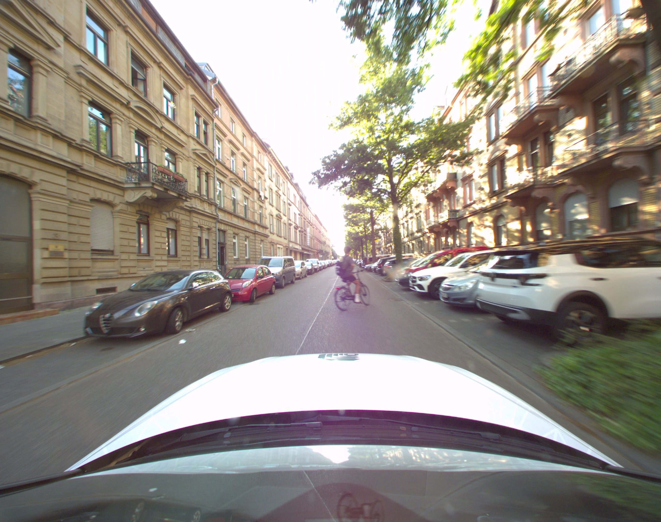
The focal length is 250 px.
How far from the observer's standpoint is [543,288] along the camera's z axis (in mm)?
3955

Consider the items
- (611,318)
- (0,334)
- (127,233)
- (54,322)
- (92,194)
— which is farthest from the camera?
(127,233)

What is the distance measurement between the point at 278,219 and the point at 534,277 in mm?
33231

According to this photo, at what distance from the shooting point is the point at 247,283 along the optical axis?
9.96 meters

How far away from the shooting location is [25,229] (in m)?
7.52

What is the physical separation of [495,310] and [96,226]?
1337 cm

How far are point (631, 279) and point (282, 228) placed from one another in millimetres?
35328

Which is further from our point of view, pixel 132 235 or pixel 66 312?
pixel 132 235

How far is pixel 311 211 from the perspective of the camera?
6651 centimetres

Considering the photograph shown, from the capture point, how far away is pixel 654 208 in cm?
842

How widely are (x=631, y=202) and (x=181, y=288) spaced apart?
51.7ft

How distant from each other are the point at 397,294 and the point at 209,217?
1358 centimetres

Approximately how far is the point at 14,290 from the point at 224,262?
1239 cm

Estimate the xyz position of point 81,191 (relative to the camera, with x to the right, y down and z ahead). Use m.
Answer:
(-9.10, -2.43, 8.89)

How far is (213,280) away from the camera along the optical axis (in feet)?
25.0

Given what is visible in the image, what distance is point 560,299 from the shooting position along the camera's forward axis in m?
3.88

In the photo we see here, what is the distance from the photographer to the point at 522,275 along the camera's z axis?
4.17 meters

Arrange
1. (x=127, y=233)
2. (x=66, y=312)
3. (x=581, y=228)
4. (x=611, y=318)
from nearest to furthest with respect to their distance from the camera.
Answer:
(x=611, y=318) → (x=66, y=312) → (x=127, y=233) → (x=581, y=228)

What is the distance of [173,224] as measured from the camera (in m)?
13.9

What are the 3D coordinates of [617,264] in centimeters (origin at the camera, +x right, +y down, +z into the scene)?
(470, 8, 412)

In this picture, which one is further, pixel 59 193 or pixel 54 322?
pixel 59 193

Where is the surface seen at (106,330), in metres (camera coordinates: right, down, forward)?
(-4.64, 1.42, 5.01)
